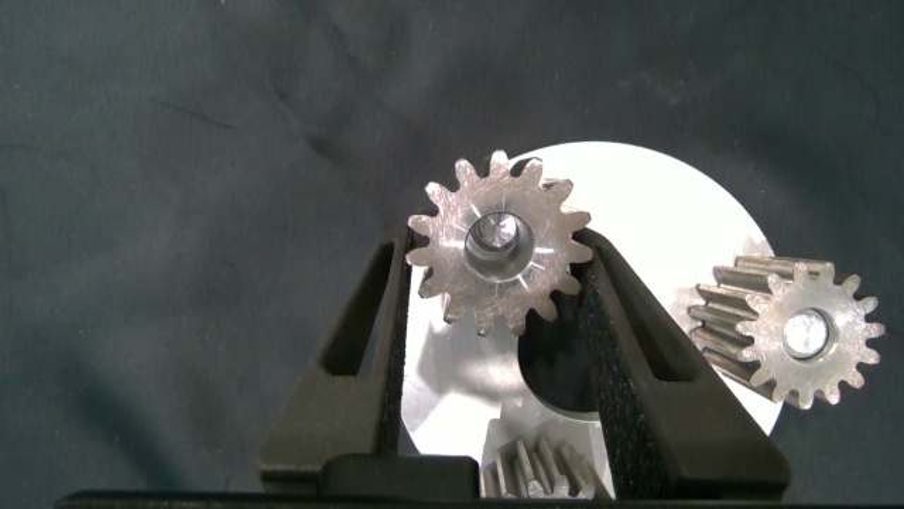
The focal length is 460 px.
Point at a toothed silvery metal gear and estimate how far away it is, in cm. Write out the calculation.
Position in the image: (500, 252)
Endpoints: (499, 151), (499, 317)
Size in pixels = 317 - 151 = 166 px
Actual size ≈ 3.7 cm
Distance from the camera = focal length * actual size / size in pixels = 460 * 3.7 / 166 = 10.3 cm
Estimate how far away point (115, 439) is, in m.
0.163
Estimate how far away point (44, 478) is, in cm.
16.4
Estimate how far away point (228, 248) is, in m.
0.160
